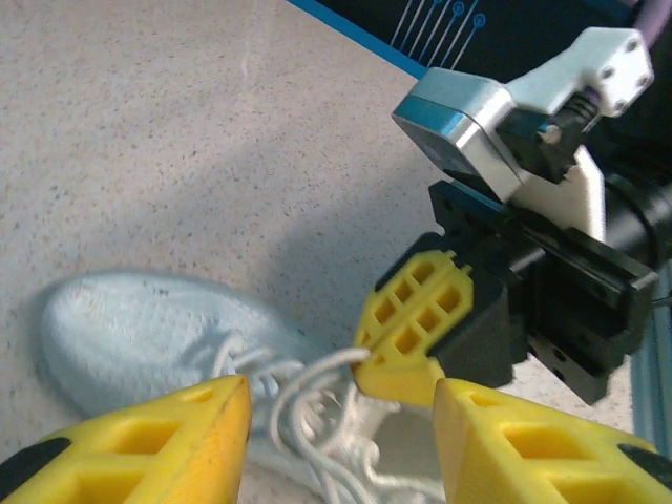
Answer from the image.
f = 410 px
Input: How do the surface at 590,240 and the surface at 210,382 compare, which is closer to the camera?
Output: surface at 210,382
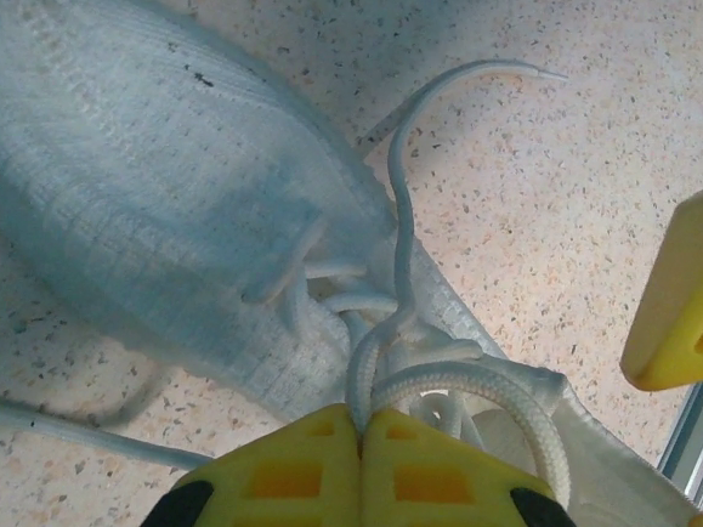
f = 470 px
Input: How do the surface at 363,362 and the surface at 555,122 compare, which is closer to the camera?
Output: surface at 363,362
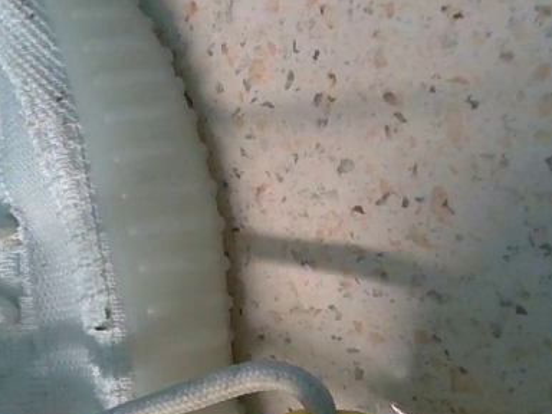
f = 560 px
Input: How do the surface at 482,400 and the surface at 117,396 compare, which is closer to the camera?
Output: surface at 482,400
